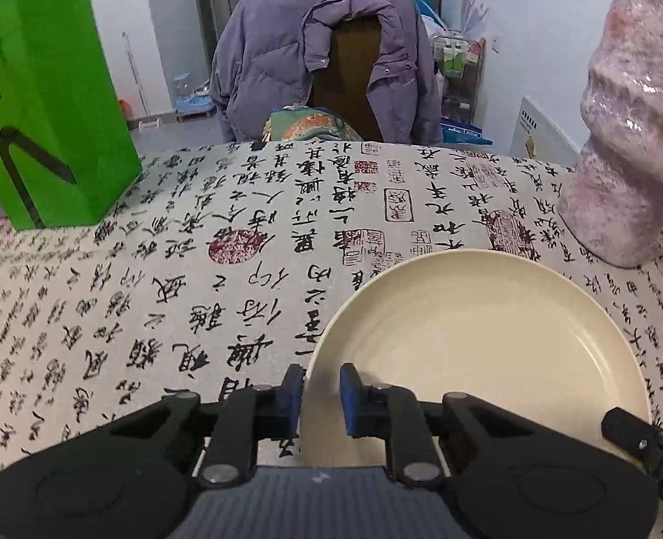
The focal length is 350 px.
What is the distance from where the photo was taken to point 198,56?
250.6cm

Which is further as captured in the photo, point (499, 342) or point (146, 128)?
point (146, 128)

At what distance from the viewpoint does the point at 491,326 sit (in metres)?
0.19

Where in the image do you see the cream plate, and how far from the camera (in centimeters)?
(486, 345), 18.3 centimeters

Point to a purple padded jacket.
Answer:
(278, 59)

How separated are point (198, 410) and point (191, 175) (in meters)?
0.30

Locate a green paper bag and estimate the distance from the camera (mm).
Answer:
[47, 119], 200 mm

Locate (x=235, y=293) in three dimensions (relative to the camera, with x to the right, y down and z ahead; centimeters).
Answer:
(-6.4, 1.5, 22.4)

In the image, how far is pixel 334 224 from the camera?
26.6cm

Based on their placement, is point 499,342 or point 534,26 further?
point 534,26

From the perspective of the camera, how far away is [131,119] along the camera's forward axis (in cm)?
226.5

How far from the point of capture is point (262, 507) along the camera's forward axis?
4.7 cm

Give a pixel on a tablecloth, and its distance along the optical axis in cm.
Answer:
[186, 281], 23.2 cm

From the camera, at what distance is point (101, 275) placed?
0.780 feet

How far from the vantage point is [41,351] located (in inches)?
7.45

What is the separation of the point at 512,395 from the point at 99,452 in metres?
0.19

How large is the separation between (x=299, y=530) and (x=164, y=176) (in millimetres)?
367

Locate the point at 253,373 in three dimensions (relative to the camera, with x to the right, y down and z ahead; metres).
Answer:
(-0.044, 0.058, 0.184)

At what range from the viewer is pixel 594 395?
0.15 m

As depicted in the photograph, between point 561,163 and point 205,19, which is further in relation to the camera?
point 205,19

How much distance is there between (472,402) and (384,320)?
0.341 ft
